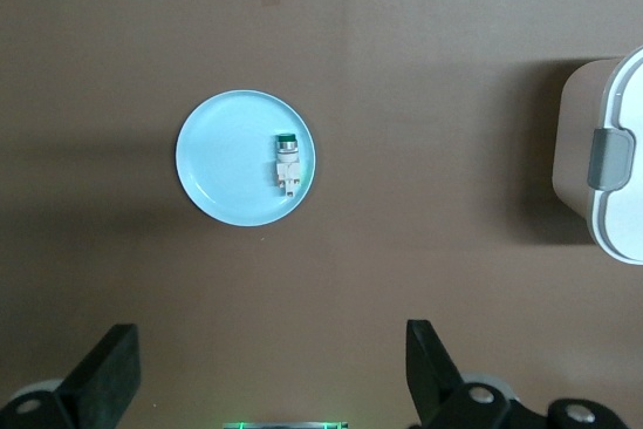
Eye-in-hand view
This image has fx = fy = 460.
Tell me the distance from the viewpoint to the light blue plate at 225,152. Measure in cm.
61.2
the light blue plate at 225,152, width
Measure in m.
0.184
